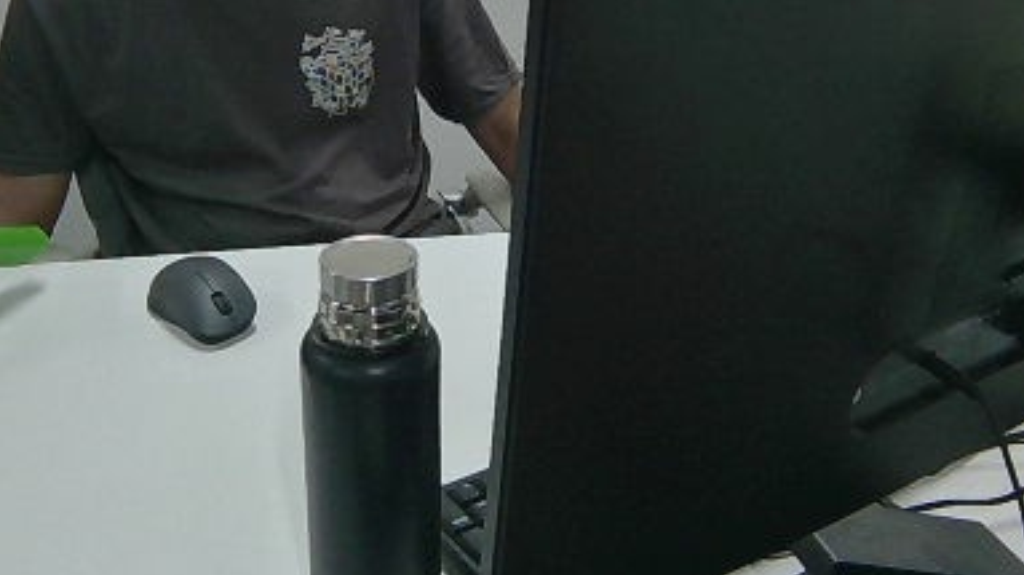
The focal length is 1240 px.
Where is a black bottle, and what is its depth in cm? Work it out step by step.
Pixel: (372, 349)
Opposite edges: (306, 447), (437, 447)
Apparent span = 437 - 306 = 131 px
Real span ~ 6.5 cm
Distance = focal length * real span / apparent span = 1240 * 6.5 / 131 = 61.5 cm
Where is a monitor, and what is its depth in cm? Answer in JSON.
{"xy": [824, 49], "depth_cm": 42.9}
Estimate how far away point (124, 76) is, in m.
1.266
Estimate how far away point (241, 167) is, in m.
1.308
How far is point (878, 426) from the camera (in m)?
0.553
